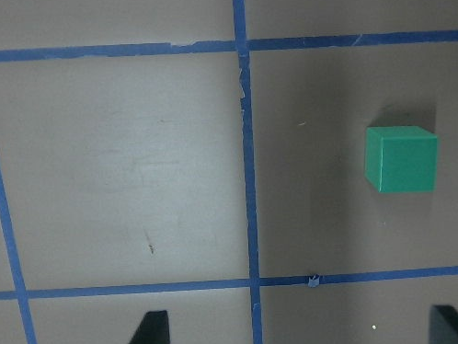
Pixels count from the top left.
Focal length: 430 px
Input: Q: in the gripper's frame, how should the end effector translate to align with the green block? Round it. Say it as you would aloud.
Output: Right: eleven centimetres; up: four centimetres.
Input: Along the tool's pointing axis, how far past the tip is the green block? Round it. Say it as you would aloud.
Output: Twenty-two centimetres.
